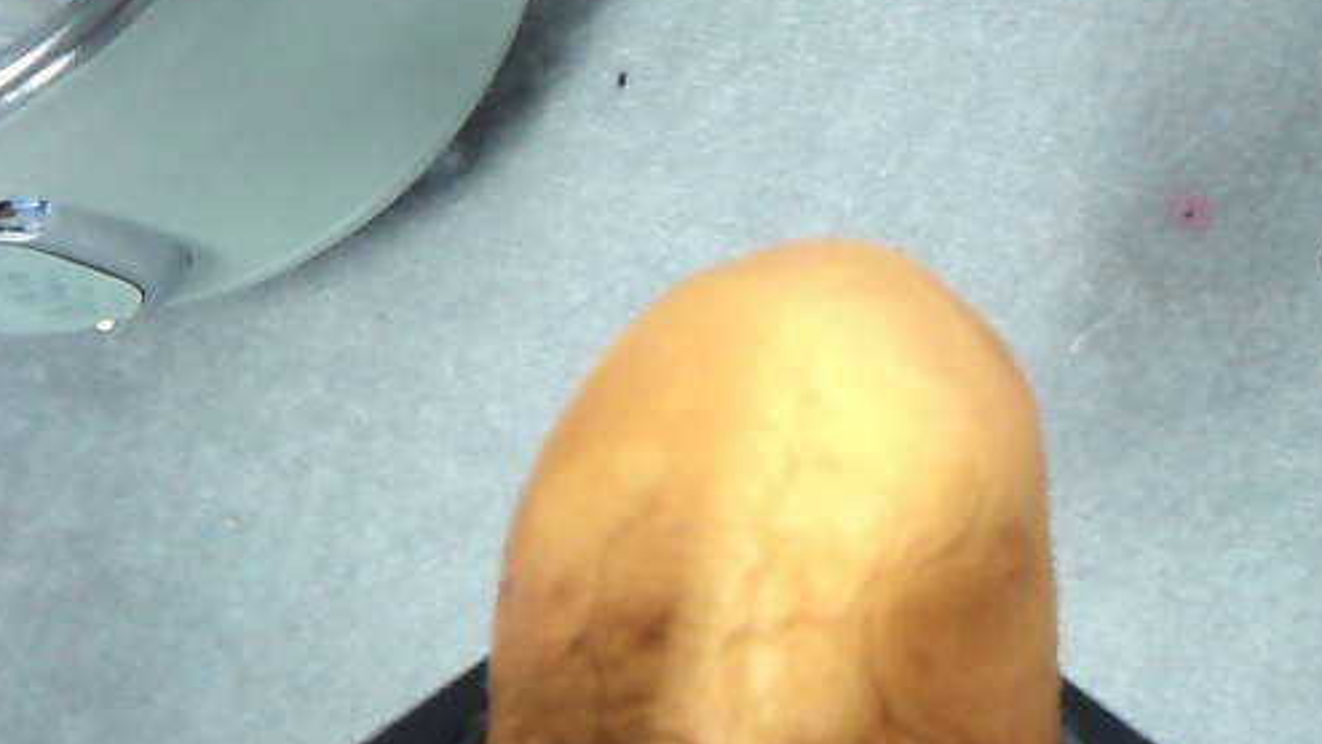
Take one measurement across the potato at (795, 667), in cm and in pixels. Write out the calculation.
Physical size ≈ 4.8 cm
Edges: (488, 667), (1058, 667)
Size in pixels = 1058 - 488 = 570 px
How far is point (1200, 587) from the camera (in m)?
0.323
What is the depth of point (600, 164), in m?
0.346
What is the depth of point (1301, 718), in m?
0.319
